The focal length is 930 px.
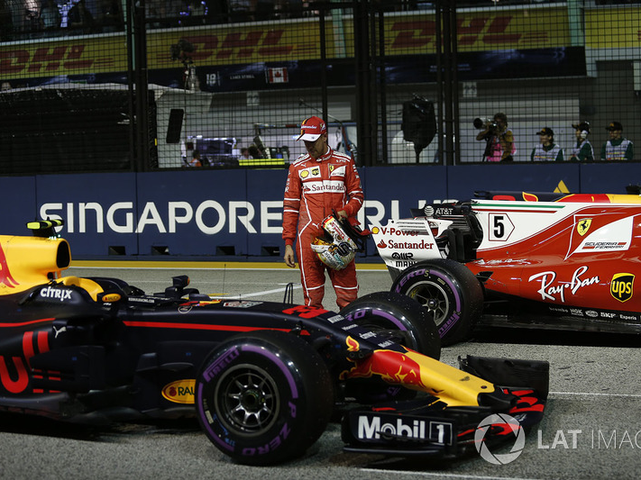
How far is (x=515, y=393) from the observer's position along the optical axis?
4589 mm

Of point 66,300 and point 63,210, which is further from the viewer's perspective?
point 63,210

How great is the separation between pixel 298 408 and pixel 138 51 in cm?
1206

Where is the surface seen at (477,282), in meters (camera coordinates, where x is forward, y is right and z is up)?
(7.04, 1.19, -0.32)

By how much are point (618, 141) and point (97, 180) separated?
26.5 feet

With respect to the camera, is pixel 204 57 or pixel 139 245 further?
pixel 204 57

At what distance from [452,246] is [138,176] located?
815 cm

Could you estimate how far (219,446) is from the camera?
163 inches

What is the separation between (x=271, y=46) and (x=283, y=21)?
0.88 metres

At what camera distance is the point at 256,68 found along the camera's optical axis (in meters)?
18.2

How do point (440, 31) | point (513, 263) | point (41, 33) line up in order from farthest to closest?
point (41, 33)
point (440, 31)
point (513, 263)

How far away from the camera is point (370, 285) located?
10.9 m

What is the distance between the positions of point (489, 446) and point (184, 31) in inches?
528

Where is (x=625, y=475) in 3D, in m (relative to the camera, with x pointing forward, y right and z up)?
(3.97, 1.30, -1.01)

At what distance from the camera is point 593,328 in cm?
689

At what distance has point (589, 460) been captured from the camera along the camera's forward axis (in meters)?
4.18

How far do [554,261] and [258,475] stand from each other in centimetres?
409

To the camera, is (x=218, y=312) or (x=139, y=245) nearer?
(x=218, y=312)

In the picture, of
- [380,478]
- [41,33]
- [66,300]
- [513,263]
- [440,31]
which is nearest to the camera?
[380,478]

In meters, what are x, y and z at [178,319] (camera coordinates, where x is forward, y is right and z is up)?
(4.64, -0.71, -0.39)

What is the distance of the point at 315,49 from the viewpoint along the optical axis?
17.4m

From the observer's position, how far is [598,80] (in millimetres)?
16157

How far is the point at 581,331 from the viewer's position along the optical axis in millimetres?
7878
